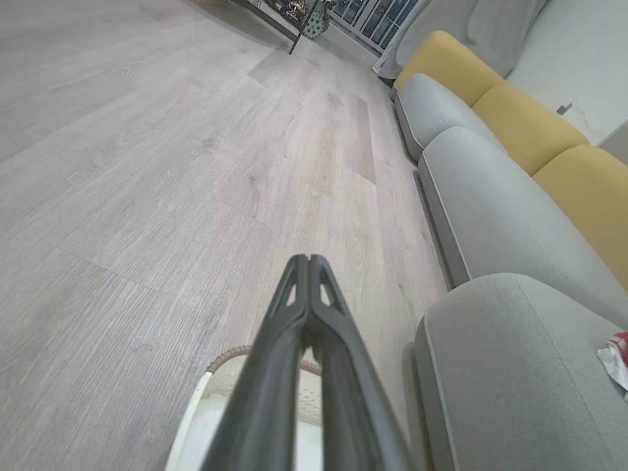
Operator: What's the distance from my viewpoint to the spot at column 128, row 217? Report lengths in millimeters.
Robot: 653 millimeters
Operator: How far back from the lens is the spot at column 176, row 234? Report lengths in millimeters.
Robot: 686 millimeters
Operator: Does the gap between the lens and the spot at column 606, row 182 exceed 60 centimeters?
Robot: yes
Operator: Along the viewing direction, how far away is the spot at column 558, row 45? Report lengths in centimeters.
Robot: 248.5 centimeters
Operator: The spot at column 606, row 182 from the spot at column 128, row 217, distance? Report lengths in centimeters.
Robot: 185.0 centimeters
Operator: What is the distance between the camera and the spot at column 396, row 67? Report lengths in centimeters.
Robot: 316.1 centimeters
